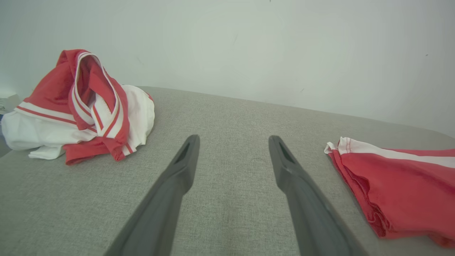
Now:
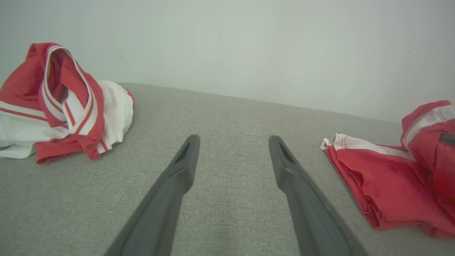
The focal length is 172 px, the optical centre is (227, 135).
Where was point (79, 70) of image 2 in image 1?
[106, 75]
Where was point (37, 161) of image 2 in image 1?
[66, 162]
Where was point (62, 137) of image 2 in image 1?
[89, 139]
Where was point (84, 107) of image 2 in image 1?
[111, 111]
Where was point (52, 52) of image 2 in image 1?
[81, 59]
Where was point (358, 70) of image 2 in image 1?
[374, 73]
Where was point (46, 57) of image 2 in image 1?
[75, 63]
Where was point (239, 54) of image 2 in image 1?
[253, 57]
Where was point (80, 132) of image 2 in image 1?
[108, 135]
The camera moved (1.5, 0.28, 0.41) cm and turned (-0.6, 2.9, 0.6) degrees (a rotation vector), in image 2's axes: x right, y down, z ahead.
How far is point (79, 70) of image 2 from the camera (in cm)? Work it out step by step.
Match in image 1: (106, 75)
Lens distortion: too large to triangulate
Estimated depth ≈ 20.7 cm
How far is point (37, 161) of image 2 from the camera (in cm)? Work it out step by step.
Match in image 1: (66, 162)
Lens distortion: too large to triangulate
Estimated depth ≈ 18.8 cm
